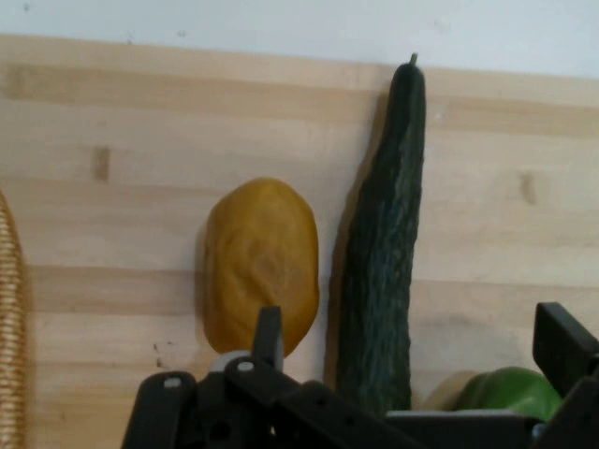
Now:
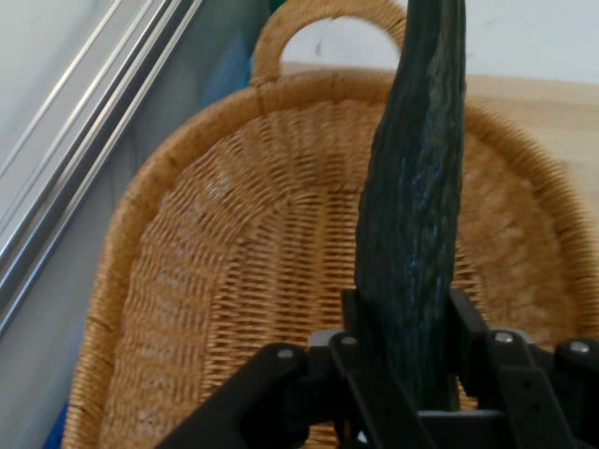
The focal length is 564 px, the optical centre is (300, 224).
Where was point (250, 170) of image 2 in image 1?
out of view
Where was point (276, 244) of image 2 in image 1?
out of view
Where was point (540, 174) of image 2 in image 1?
out of view
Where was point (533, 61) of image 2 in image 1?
[98, 15]
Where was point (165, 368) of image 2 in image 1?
out of view
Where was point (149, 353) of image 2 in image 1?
out of view
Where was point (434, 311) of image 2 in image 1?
moved
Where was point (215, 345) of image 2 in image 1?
out of view
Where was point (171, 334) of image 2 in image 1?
out of view
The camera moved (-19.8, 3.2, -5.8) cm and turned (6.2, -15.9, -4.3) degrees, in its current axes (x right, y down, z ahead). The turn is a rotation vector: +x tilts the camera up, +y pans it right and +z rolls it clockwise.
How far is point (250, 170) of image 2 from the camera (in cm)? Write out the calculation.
Match in image 1: out of view, so can't triangulate
Depth by eye ≈ 36.4 cm
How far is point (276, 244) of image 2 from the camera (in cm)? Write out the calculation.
Match in image 1: out of view, so can't triangulate
Depth by eye ≈ 36.6 cm
